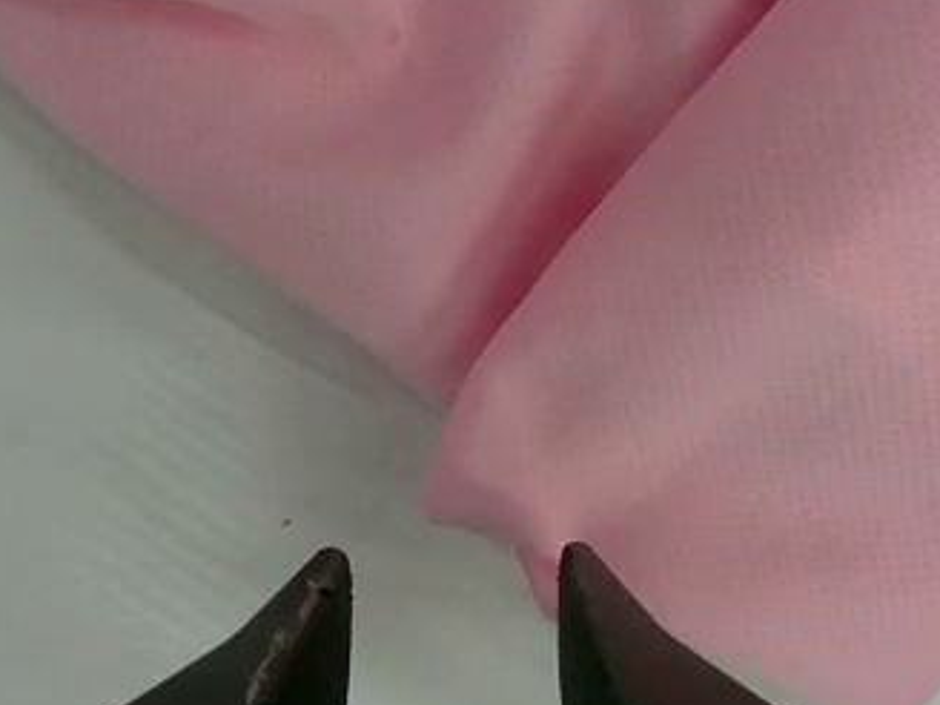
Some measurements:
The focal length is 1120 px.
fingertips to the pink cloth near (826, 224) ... 2.5 inches
